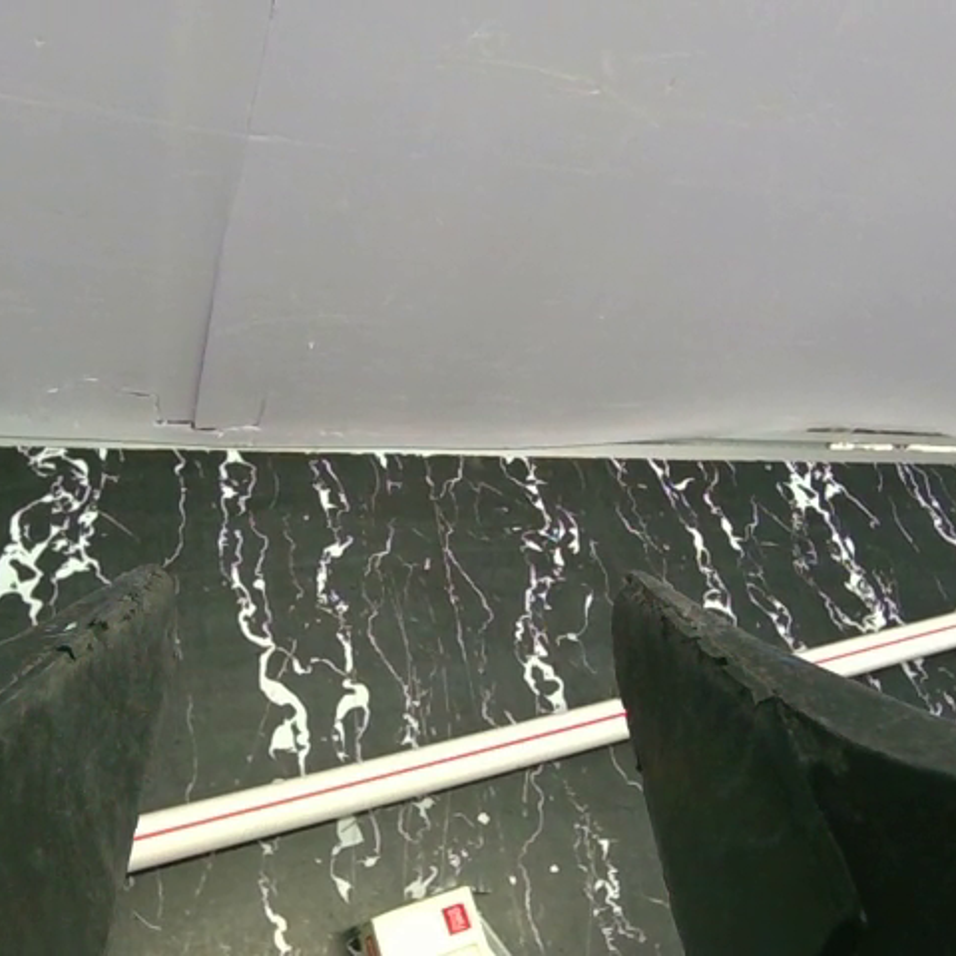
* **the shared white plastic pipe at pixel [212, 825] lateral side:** left
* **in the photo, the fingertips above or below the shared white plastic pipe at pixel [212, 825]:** above
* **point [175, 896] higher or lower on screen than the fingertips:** lower
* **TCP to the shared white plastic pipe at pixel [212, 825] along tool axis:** 6.2 cm
